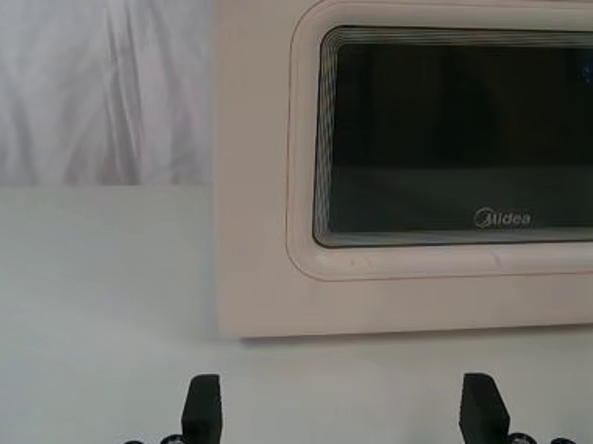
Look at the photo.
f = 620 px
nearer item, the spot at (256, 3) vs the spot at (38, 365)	the spot at (256, 3)
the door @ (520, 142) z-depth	0.346 metres
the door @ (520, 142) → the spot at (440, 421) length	0.162 metres
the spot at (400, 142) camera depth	0.337 metres
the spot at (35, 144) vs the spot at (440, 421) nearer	the spot at (440, 421)
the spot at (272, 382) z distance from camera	0.374 metres
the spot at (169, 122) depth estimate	0.687 metres
